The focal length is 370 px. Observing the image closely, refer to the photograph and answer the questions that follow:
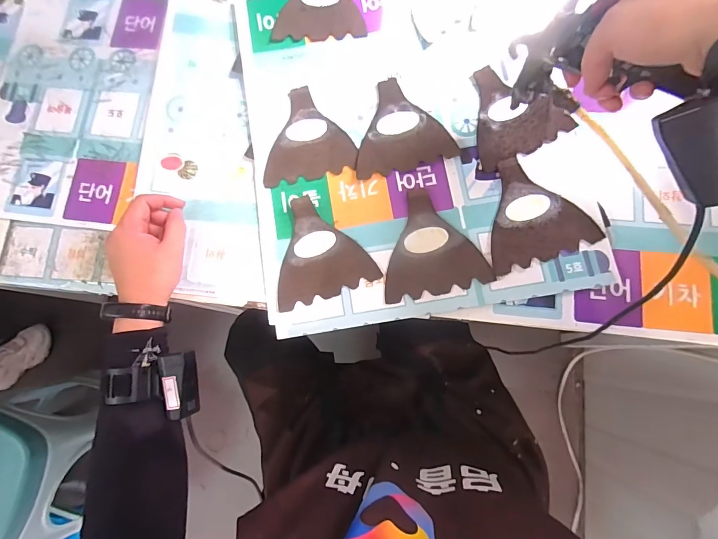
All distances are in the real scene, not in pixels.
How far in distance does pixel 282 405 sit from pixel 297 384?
1.64 inches

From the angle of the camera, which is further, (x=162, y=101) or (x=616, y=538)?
(x=616, y=538)

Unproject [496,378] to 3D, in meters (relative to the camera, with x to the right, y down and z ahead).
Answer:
(0.208, 0.166, 0.553)

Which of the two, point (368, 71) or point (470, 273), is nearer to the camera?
point (470, 273)

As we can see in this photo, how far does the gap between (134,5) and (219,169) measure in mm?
283

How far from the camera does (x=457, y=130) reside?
17.62 inches

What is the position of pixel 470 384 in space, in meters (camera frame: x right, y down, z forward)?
(0.165, 0.170, 0.539)

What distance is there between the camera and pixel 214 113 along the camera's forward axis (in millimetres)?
480

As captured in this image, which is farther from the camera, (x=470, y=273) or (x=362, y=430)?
(x=362, y=430)

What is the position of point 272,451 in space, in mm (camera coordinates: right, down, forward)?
(-139, 291, 572)

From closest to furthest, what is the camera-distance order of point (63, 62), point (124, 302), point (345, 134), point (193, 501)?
point (124, 302) → point (345, 134) → point (63, 62) → point (193, 501)

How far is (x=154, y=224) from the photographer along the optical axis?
0.437 metres

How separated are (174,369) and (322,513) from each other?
0.206 meters

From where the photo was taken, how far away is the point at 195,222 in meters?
0.460

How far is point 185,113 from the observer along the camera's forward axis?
0.484 m

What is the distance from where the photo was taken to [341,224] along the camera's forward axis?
0.435 metres

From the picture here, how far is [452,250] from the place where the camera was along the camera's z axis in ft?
1.369

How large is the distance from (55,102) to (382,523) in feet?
2.133

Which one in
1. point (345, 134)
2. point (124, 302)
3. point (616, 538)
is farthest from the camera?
point (616, 538)

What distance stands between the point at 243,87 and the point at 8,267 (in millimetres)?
396

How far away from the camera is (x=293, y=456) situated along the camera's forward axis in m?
0.542

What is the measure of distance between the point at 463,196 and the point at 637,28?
0.659ft

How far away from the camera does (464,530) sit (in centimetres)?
27.1
